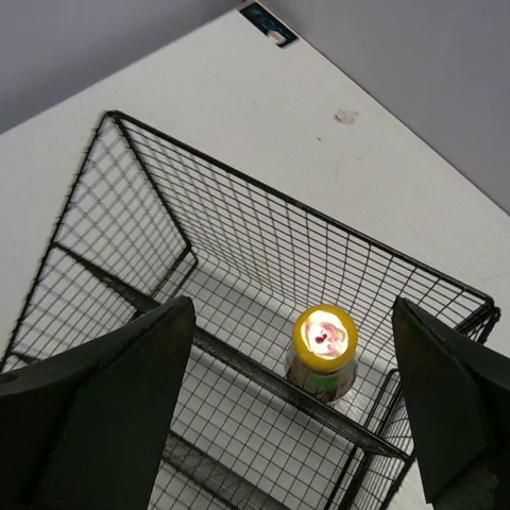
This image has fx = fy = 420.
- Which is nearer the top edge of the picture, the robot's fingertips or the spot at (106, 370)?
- The robot's fingertips are closer to the top edge than the spot at (106, 370).
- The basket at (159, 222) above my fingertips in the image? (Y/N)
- Y.
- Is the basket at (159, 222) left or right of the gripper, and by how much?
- That's 171 millimeters to the left.
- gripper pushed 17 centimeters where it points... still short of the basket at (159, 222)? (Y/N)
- Y
